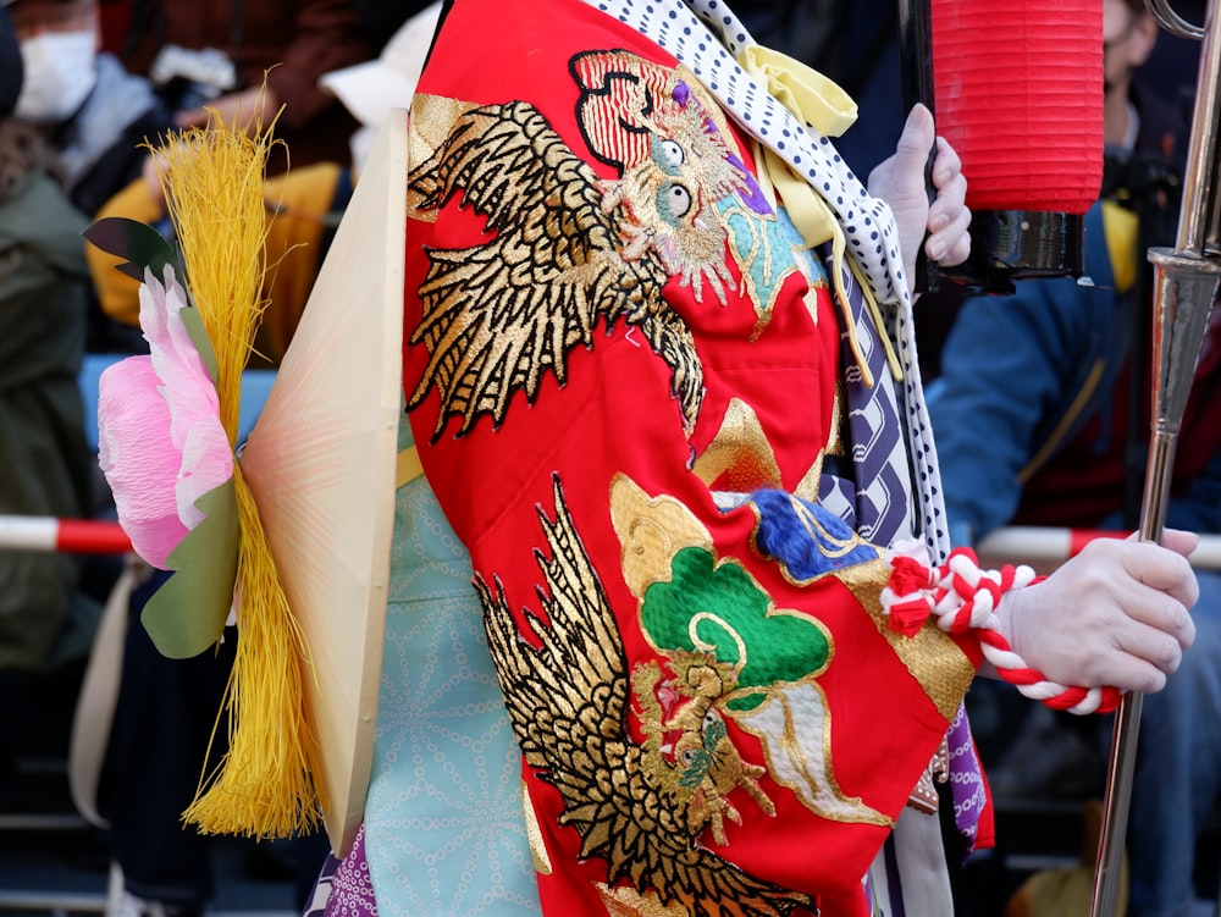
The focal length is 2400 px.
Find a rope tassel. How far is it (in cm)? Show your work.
Pixel: (977, 613)
Edges: (891, 554), (1109, 711)
Span in pixels = √((1109 − 891)² + (711 − 554)²) = 269 px
Physical span ≈ 13.8 cm
Distance = focal length × physical span / span in pixels = 2400 × 13.8 / 269 = 123.1 cm
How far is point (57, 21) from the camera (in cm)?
286.2
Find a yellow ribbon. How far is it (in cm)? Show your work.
Pixel: (799, 192)
Edges: (774, 50), (872, 382)
Span in pixels = √((872 − 774)² + (382 − 50)²) = 346 px
Physical span ≈ 20.3 cm
Distance = focal length × physical span / span in pixels = 2400 × 20.3 / 346 = 140.8 cm
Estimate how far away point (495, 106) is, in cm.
128.0
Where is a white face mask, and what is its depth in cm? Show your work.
Pixel: (56, 75)
Edges: (33, 121), (77, 32)
Span in pixels = √((77 − 33)² + (121 − 32)²) = 99 px
Physical span ≈ 11.7 cm
Distance = focal length × physical span / span in pixels = 2400 × 11.7 / 99 = 283.6 cm
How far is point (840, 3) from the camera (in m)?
2.593
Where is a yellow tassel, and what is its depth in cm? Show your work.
Pixel: (260, 601)
Edges: (211, 117), (270, 835)
Span in pixels = √((270 − 211)² + (835 − 117)²) = 720 px
Physical span ≈ 40.5 cm
Distance = focal length × physical span / span in pixels = 2400 × 40.5 / 720 = 135.0 cm
